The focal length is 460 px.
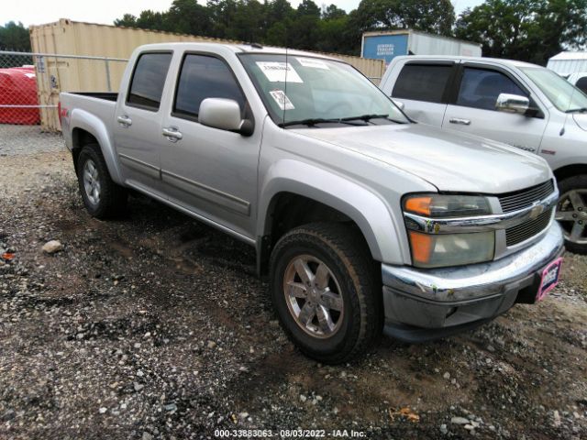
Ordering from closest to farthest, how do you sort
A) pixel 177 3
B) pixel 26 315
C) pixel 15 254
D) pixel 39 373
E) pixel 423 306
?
pixel 423 306, pixel 39 373, pixel 26 315, pixel 15 254, pixel 177 3

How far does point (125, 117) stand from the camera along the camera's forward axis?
4012 millimetres

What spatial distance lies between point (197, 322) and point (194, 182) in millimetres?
997

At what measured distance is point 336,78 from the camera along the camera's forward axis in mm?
3471

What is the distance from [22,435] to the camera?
2.07 m

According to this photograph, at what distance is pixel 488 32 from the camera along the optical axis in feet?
162

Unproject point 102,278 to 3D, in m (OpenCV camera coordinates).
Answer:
(-1.51, 0.46, 3.59)

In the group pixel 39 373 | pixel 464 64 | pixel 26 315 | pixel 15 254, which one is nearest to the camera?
pixel 39 373

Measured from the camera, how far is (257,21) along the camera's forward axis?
402cm

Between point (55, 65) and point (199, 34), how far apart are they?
4.47 metres

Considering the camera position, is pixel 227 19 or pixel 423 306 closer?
pixel 423 306

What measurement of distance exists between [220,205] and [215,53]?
1099 mm

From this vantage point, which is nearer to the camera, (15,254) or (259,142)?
(259,142)

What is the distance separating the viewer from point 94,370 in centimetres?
251

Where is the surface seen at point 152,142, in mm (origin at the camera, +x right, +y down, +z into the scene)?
(-1139, -627, 3688)

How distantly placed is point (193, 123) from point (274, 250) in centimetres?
123

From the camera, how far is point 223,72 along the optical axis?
3209mm

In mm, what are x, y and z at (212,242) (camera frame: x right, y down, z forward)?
(-774, 214, 4344)

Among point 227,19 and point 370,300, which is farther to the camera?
point 227,19

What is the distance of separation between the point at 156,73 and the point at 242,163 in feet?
5.04

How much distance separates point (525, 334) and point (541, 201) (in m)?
1.04

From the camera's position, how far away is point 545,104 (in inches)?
176

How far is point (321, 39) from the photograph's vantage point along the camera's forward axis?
1868 inches
